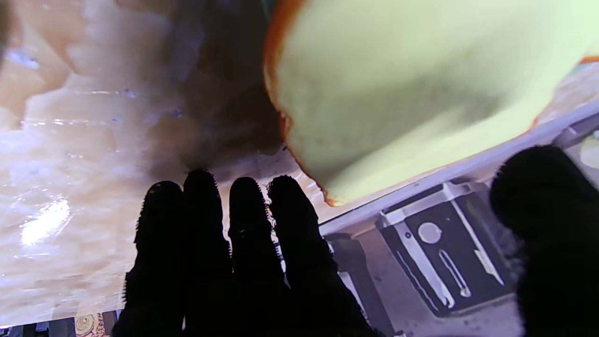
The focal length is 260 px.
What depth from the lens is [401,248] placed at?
268 millimetres

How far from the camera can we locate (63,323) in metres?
0.38

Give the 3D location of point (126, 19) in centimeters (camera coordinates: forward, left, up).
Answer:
(6.8, 4.4, 4.0)

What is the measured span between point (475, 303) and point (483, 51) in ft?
0.81

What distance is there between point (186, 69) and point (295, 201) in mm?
69

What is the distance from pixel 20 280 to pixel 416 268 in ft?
1.15

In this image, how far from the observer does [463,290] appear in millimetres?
233

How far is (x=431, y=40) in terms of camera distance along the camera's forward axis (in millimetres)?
62

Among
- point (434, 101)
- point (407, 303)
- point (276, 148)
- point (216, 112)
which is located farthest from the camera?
point (407, 303)

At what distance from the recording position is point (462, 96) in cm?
8.3

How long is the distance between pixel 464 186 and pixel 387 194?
0.241 ft

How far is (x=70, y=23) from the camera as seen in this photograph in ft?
0.21

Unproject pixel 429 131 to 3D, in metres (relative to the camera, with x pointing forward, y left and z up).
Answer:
(0.094, -0.053, 0.013)

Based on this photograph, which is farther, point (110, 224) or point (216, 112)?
point (110, 224)

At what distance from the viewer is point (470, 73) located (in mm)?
75

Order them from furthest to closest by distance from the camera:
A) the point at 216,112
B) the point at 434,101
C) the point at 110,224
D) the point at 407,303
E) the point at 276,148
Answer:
the point at 407,303 > the point at 110,224 > the point at 276,148 > the point at 216,112 > the point at 434,101

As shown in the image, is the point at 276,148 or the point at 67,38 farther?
the point at 276,148

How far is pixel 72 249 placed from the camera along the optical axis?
0.18m

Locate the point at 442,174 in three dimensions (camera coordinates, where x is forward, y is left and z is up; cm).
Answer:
(26.0, -15.8, -0.8)

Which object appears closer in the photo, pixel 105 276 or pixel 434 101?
pixel 434 101

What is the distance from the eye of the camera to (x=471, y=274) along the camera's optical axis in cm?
23.4

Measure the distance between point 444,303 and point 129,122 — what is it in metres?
0.29

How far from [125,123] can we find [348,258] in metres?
0.26
